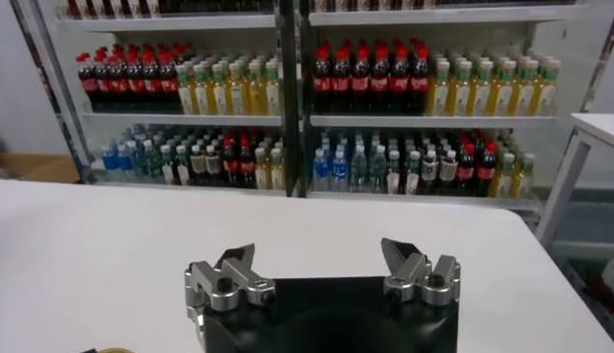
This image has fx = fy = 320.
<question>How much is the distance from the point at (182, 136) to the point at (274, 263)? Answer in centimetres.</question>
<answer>About 128.0 cm.</answer>
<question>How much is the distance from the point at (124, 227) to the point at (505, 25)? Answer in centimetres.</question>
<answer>About 155.1 cm.</answer>
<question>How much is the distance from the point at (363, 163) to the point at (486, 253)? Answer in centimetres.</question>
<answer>About 87.6 cm.</answer>
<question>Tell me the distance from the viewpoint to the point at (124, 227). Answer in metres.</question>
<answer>Estimated at 0.527 m.</answer>
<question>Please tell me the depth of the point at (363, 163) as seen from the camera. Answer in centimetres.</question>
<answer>Maybe 130.3 cm.</answer>
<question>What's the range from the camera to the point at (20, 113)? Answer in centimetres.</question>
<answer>Its depth is about 224.4 cm.</answer>
